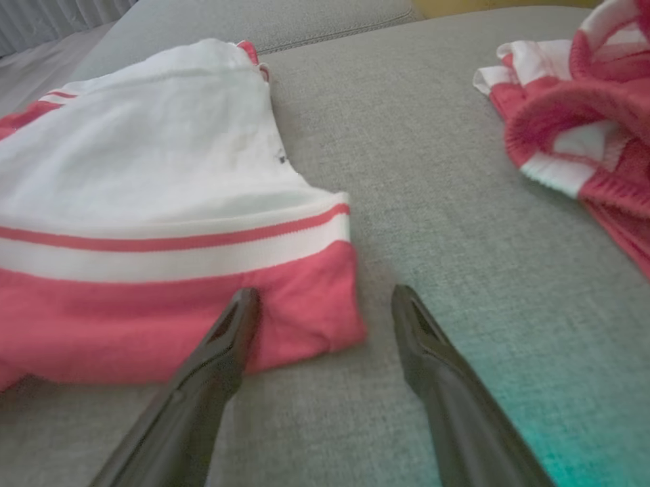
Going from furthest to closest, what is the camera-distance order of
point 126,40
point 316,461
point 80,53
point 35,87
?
1. point 80,53
2. point 35,87
3. point 126,40
4. point 316,461

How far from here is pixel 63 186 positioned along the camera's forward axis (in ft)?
0.390

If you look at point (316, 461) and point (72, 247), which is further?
point (72, 247)

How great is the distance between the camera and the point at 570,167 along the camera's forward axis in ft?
0.369

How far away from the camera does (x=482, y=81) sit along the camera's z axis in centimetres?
17.5

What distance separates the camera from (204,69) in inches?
5.88

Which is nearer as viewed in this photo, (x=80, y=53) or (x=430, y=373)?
(x=430, y=373)

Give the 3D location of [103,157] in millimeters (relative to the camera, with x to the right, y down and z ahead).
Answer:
(-84, -33, 127)

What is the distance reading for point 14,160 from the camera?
12.4 cm

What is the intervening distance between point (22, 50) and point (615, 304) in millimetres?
4256

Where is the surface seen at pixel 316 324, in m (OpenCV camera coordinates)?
(-0.002, 0.022, 0.089)

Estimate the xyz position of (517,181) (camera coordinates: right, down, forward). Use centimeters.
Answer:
(7.1, -2.3, 12.5)

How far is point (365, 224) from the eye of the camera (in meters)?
0.120

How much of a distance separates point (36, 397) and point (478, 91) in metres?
0.220

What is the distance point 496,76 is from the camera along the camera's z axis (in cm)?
16.3

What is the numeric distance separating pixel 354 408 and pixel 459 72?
190mm

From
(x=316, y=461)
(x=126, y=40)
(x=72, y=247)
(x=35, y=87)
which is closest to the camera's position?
(x=316, y=461)

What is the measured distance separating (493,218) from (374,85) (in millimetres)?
117

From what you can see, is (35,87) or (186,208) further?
(35,87)

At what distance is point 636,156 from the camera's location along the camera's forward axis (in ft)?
0.357

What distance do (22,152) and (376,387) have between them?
0.507 feet

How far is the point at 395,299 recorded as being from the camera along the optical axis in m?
0.096

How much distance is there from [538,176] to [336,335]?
0.088 metres
